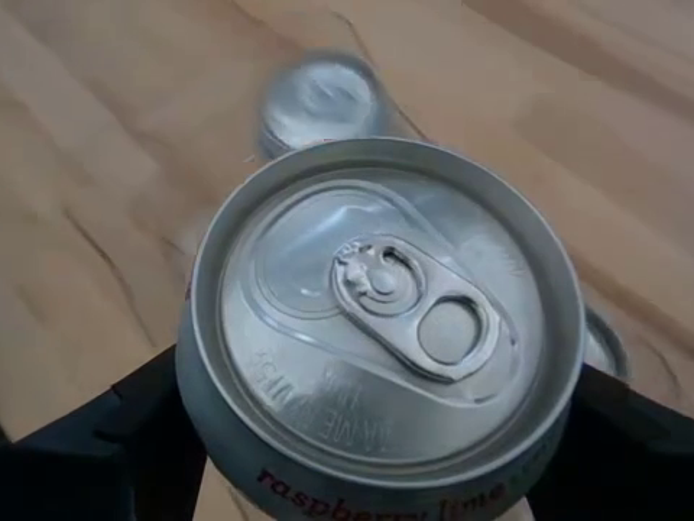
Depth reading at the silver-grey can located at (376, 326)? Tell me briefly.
Close to 6.7 cm.
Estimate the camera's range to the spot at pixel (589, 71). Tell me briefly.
Looks like 34.5 cm.
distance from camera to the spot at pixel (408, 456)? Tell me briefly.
6.1 cm or so.
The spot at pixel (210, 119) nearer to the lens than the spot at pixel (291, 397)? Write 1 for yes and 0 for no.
0
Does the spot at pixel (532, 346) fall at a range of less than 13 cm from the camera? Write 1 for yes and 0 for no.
1
